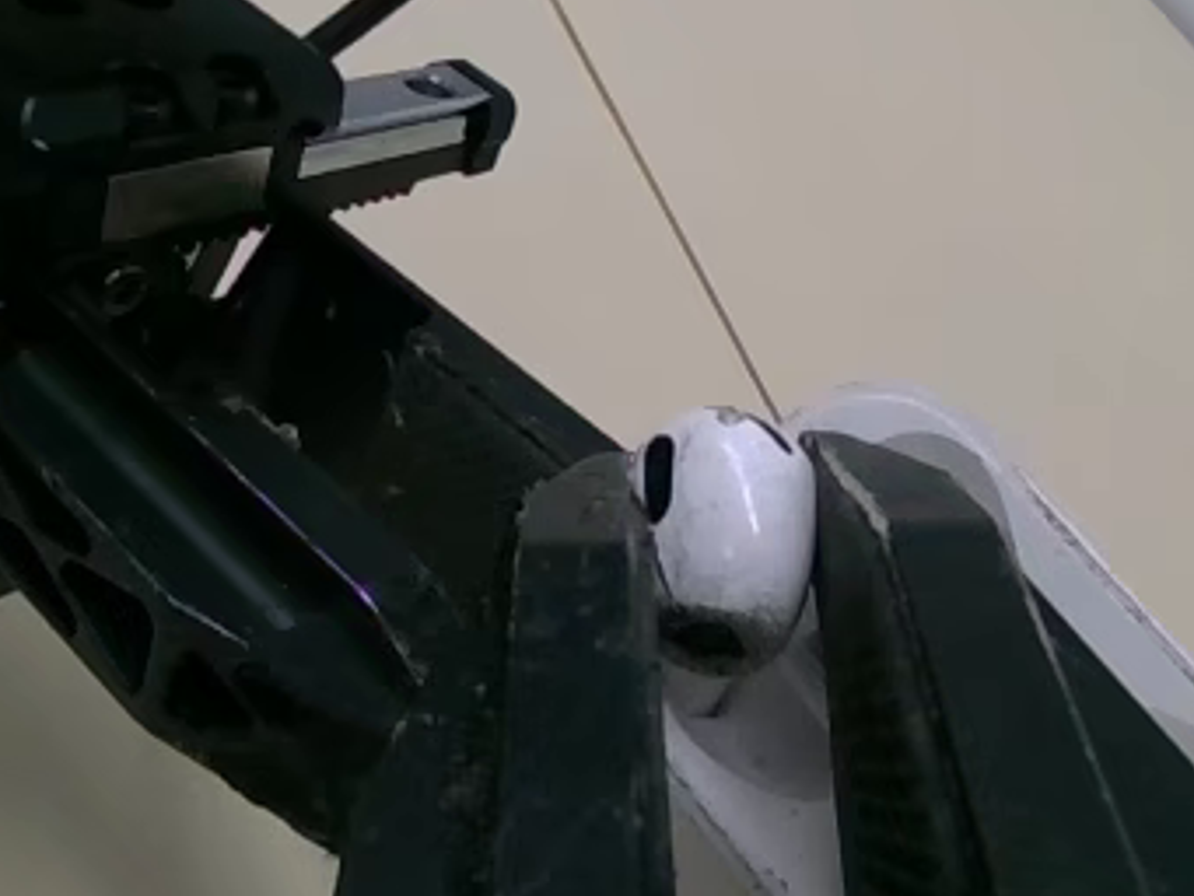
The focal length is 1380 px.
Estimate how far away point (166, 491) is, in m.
0.111
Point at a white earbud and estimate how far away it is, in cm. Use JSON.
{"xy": [726, 491], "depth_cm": 9.0}
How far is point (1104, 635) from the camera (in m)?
0.097
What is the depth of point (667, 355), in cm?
38.9
